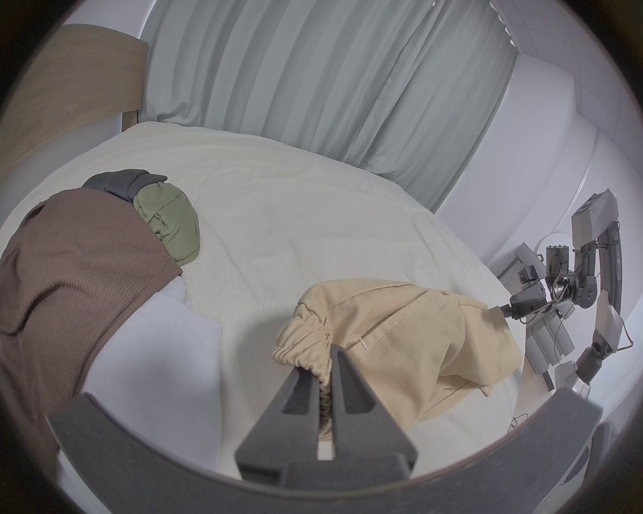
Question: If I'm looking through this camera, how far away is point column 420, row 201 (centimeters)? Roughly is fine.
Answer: 169 centimeters from the camera.

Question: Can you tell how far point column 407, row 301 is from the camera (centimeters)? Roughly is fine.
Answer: Its depth is about 11 centimeters.

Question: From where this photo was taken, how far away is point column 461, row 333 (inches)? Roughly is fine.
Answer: About 4 inches.

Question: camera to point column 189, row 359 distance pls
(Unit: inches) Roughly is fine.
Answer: Roughly 4 inches.

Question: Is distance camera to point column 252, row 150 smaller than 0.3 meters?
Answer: nope

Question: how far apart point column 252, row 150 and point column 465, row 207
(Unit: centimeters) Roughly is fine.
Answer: I get 206 centimeters.

